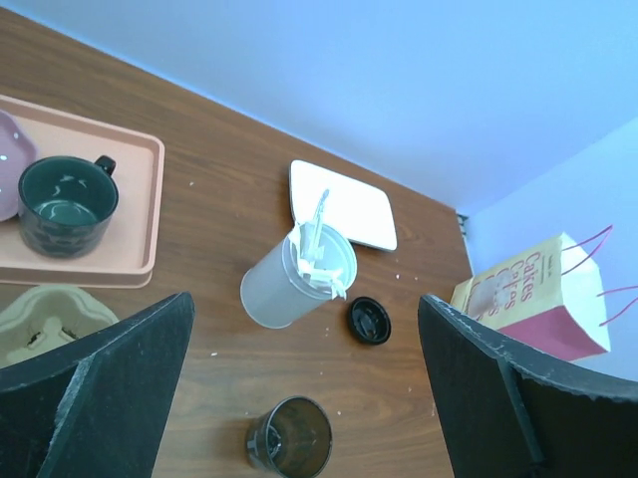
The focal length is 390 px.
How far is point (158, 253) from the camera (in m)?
0.540
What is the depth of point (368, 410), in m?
0.620
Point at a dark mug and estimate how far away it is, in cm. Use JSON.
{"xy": [65, 204], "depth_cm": 45.1}
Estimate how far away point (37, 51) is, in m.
0.575
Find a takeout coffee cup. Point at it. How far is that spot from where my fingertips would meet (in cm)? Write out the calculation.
Where the fingertips would meet: at (303, 306), depth ≈ 14.8 cm
Takeout coffee cup: at (291, 438), depth ≈ 50.5 cm
Ahead = object depth - fingertip depth = 50.5 - 14.8 = 35.7 cm
Right of the fingertips ≈ -3.6 cm
Down from the fingertips ≈ 23.3 cm
Straight-line distance = √(ahead² + right² + down²) = √(35.7² + (-3.6)² + 23.3²) = 42.8 cm
